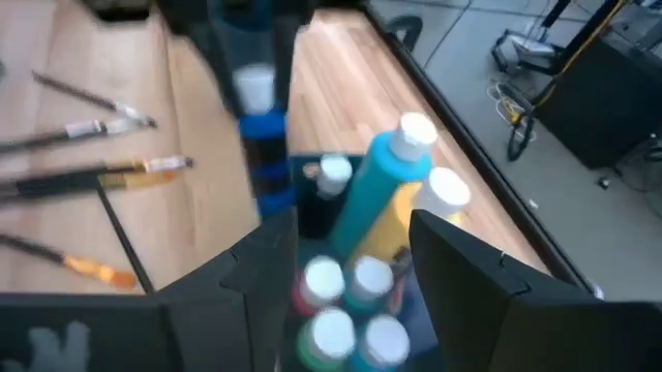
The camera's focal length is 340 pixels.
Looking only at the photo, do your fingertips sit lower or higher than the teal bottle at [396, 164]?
lower

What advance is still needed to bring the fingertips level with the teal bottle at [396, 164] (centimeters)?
13.8 cm

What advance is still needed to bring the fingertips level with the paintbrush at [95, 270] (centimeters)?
13.9 cm

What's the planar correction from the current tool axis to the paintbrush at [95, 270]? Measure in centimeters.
left 20.6 cm, down 10.7 cm

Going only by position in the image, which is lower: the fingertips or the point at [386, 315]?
the point at [386, 315]

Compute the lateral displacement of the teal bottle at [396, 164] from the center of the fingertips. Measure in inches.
right 1.5 in

